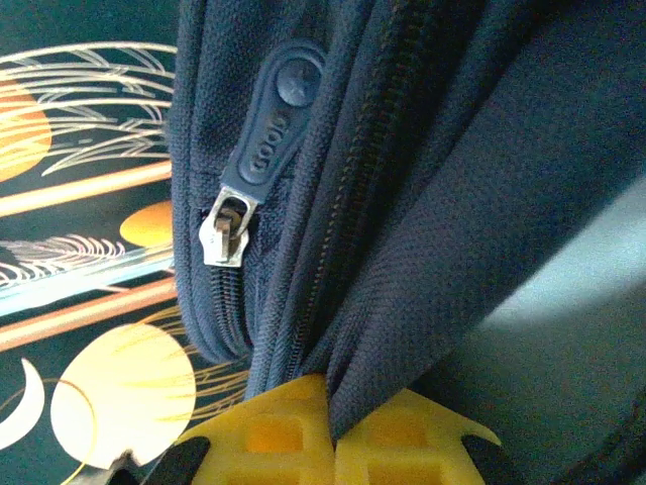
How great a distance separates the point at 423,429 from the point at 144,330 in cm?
82.5

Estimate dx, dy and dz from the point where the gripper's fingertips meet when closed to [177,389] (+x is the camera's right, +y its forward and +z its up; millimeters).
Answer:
(-279, 662, -237)

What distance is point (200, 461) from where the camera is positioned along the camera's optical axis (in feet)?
0.188

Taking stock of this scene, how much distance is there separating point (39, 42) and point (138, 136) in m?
0.166

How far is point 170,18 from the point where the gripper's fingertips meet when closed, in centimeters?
45.3

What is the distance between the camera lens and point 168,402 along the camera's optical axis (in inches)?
29.32

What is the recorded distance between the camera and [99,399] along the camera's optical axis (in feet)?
2.401

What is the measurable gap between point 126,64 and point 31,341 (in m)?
0.601

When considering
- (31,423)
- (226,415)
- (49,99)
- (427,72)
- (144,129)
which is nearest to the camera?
(226,415)

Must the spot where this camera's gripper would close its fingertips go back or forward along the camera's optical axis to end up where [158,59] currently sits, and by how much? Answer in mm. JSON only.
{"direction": "forward", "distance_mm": 359}

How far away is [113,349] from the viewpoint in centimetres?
77.0

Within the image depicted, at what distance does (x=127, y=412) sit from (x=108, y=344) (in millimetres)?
137

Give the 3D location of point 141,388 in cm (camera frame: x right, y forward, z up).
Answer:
(-34.2, 74.8, -26.8)

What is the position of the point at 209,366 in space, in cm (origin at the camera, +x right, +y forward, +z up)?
(-22.2, 77.9, -23.4)

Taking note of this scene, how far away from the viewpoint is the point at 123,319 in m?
0.794

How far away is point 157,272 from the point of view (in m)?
0.837

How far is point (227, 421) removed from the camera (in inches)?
2.68

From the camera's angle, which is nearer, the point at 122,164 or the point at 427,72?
the point at 427,72

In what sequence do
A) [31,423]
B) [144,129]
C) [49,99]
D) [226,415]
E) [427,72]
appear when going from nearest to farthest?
[226,415]
[427,72]
[49,99]
[144,129]
[31,423]

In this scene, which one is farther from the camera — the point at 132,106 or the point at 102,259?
the point at 102,259

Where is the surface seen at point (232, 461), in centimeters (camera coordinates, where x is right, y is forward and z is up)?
(-1.3, 5.8, -3.1)

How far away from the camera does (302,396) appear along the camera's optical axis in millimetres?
78

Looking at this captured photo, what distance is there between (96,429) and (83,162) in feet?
1.583

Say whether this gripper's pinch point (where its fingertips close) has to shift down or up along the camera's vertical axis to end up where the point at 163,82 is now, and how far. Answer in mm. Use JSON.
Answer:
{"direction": "up", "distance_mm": 234}

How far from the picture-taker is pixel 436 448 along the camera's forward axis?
0.195 feet

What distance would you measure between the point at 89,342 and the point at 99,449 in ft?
0.642
